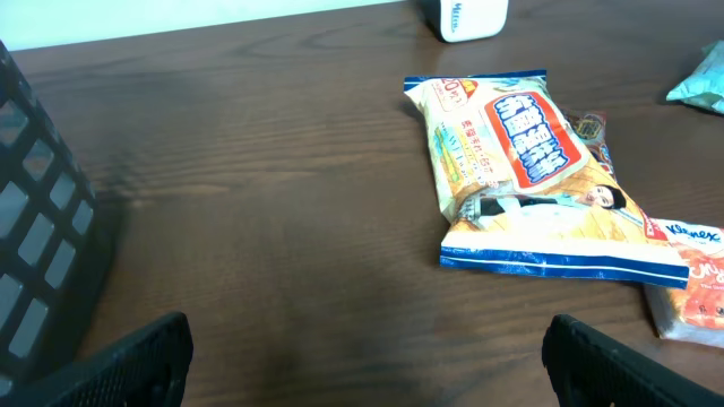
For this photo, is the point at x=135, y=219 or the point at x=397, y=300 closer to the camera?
Looks like the point at x=397, y=300.
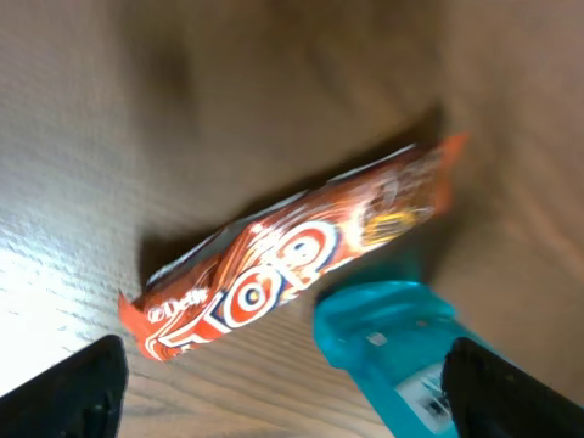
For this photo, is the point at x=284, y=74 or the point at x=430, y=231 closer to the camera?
Looks like the point at x=284, y=74.
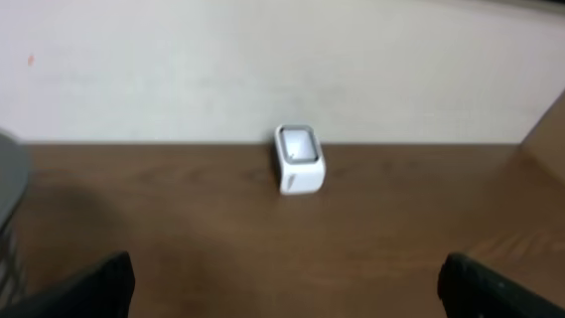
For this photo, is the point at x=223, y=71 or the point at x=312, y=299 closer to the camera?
Looks like the point at x=312, y=299.
